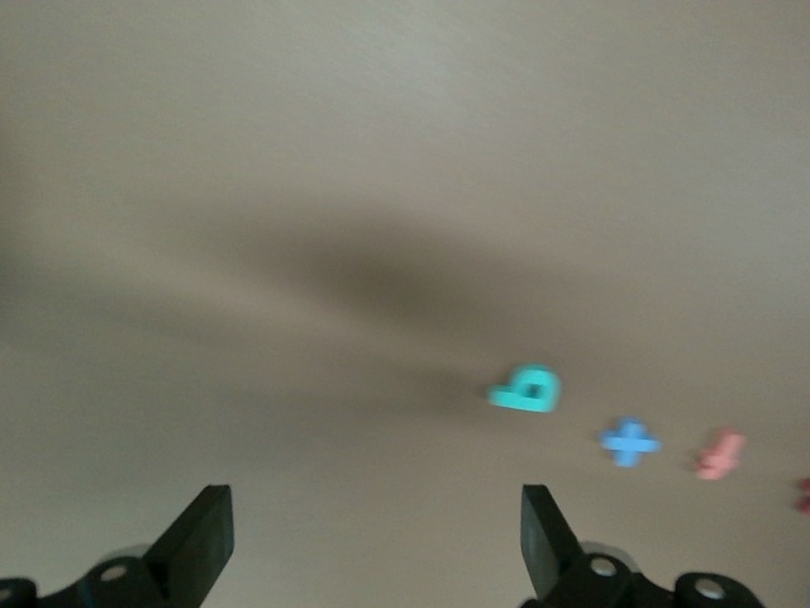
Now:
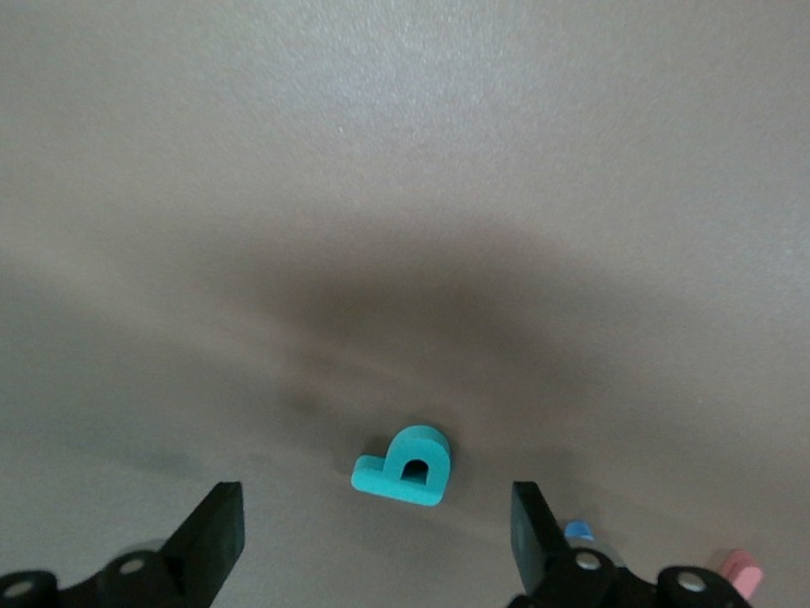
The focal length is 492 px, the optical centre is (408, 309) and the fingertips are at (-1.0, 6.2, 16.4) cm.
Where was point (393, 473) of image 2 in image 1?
[517, 394]
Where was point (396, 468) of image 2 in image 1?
[519, 390]
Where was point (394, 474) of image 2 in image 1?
[518, 394]
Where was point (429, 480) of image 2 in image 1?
[544, 396]
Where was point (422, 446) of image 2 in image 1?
[537, 376]
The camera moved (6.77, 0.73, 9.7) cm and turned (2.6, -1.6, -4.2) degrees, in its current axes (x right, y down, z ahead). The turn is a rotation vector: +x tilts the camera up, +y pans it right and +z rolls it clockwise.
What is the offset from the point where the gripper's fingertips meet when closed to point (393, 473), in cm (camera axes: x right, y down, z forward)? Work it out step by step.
In image 1: (517, 394)
Lens distortion: small
With the camera's turn undone = (517, 394) rotated by (-2.6, 1.6, 4.2) degrees = (525, 426)
Parallax in x = 525 - 393 = 132 px
Pixels from centre = 525 - 408 = 117 px
Depth = (focal length * move right - pixels from centre * move ahead) / parallax = (492 * 6.77 - 117 * 9.7) / 132 = (3330.84 - 1134.9) / 132 = 2195.94 / 132 = 16.6 cm
Right of the camera = (x - centre x) * depth / focal length = (393 - 408) * 16.6 / 492 = -0.5 cm
Down from the camera = (y - centre y) * depth / focal length = (473 - 309) * 16.6 / 492 = 5.5 cm
From the fingertips = (right, down, depth) - fingertips = (-0.5, 5.5, 16.6) - (-1.0, 6.2, 16.4) = (0.5, -0.7, 0.2) cm
Between the fingers? yes
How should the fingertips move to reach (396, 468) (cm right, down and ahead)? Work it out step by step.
In image 1: (519, 390)
Lens distortion: small
With the camera's turn undone = (519, 390) rotated by (-2.6, 1.6, 4.2) degrees = (527, 422)
Parallax in x = 527 - 396 = 131 px
Pixels from centre = 527 - 408 = 119 px
Depth = (focal length * move right - pixels from centre * move ahead) / parallax = (492 * 6.77 - 119 * 9.7) / 131 = (3330.84 - 1154.3) / 131 = 2176.54 / 131 = 16.6 cm
Right of the camera = (x - centre x) * depth / focal length = (396 - 408) * 16.6 / 492 = -0.4 cm
Down from the camera = (y - centre y) * depth / focal length = (468 - 309) * 16.6 / 492 = 5.4 cm
From the fingertips = (right, down, depth) - fingertips = (-0.4, 5.4, 16.6) - (-1.0, 6.2, 16.4) = (0.6, -0.8, 0.2) cm
Between the fingers? yes
